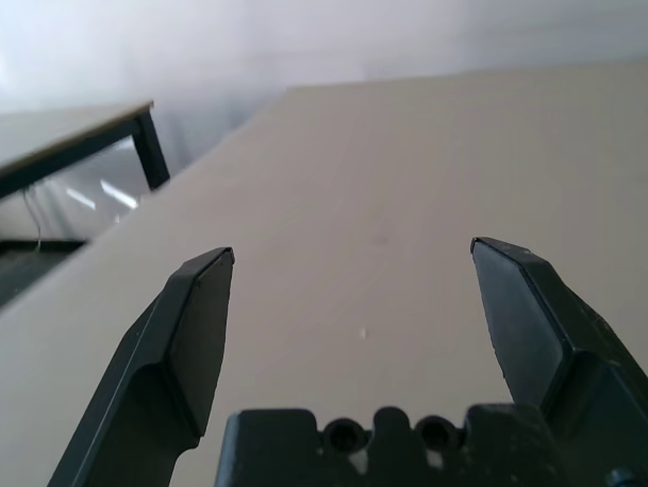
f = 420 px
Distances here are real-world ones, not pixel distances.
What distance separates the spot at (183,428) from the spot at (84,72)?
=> 192.8 centimeters
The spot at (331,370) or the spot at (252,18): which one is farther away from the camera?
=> the spot at (252,18)
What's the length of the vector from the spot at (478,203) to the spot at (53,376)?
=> 35.2 centimeters
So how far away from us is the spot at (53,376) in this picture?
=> 24.9 centimeters
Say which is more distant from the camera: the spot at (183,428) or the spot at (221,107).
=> the spot at (221,107)
